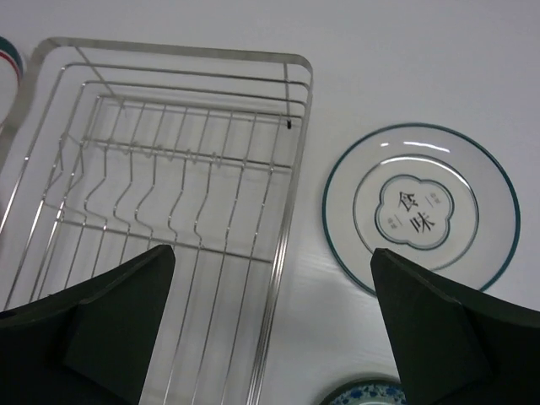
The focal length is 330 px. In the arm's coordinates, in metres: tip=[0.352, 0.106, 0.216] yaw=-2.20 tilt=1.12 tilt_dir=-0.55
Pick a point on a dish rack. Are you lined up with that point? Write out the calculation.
Dish rack: pixel (137, 147)
Going straight down, the gripper lands at: (304, 277)
Gap right in the image ≈ -0.214 m
Gap up in the image ≈ 0.170 m
Image right, in the arm's axes = (cos(yaw), sin(yaw)) = (cos(-2.20), sin(-2.20)) = (-0.589, -0.808)
Image up, in the arm's axes = (-sin(yaw), cos(yaw)) = (0.808, -0.589)
Move = gap right * image right + gap up * image up = -0.214 * (-0.589, -0.808) + 0.170 * (0.808, -0.589) = (0.263, 0.073) m
Goal = tip + move = (0.352, 0.106) + (0.263, 0.073) = (0.615, 0.179) m
Length of the move = sqrt(0.263^2 + 0.073^2) = 0.273 m
Lined up (within 0.02 m)? 0.273 >= 0.02, so no
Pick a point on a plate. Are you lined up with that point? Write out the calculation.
Plate: pixel (415, 190)
Going straight down, the gripper lands at: (304, 277)
Gap right in the image ≈ 0.129 m
Gap up in the image ≈ 0.094 m
Image right, in the arm's axes = (cos(yaw), sin(yaw)) = (cos(-2.20), sin(-2.20)) = (-0.589, -0.808)
Image up, in the arm's axes = (-sin(yaw), cos(yaw)) = (0.808, -0.589)
Move = gap right * image right + gap up * image up = 0.129 * (-0.589, -0.808) + 0.094 * (0.808, -0.589) = (0.000, -0.160) m
Goal = tip + move = (0.352, 0.106) + (0.000, -0.160) = (0.352, -0.054) m
Length of the move = sqrt(0.000^2 + (-0.160)^2) = 0.160 m
Lined up (within 0.02 m)? 0.160 >= 0.02, so no
